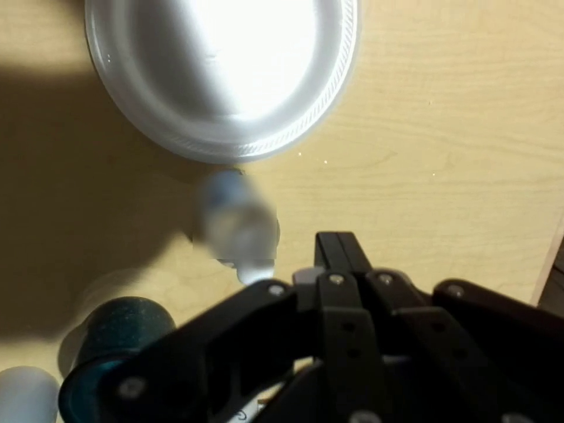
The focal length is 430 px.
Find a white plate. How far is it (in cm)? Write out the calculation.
Pixel: (225, 69)
Edges: (103, 81), (345, 81)
Size in the image = 345 - 103 = 242 px
Physical size ~ 20.8 cm
Depth = focal length * physical size / size in the image = 430 * 20.8 / 242 = 37.0 cm
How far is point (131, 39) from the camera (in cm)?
34.8
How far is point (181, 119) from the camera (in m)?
0.377
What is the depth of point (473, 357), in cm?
8.8
